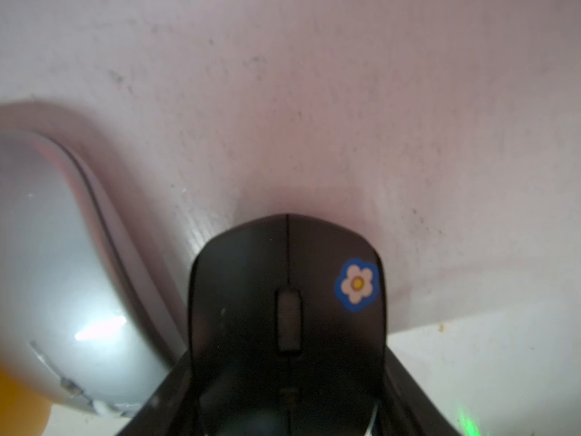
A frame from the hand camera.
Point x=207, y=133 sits 0.070 m from the camera.
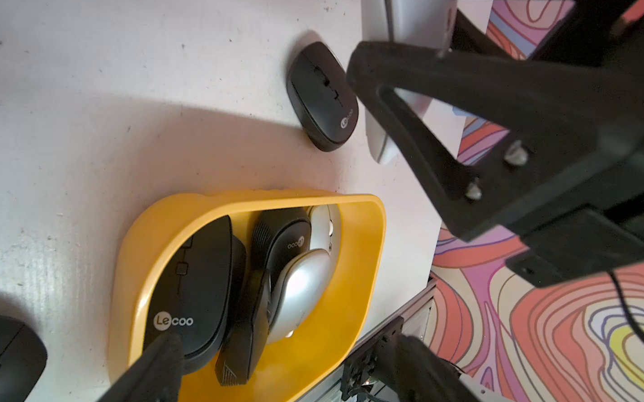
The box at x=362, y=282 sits 0.339 m from the camera.
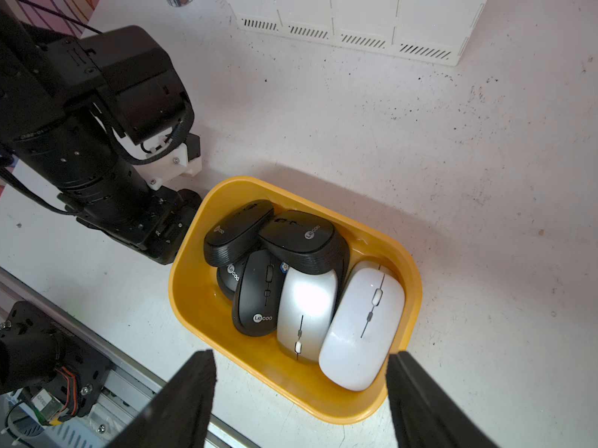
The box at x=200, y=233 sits 0.301 m from the camera.
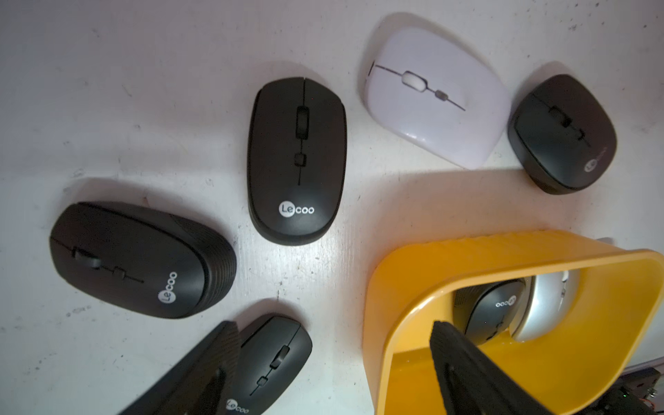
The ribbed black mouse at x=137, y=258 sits 0.128 m from the camera.
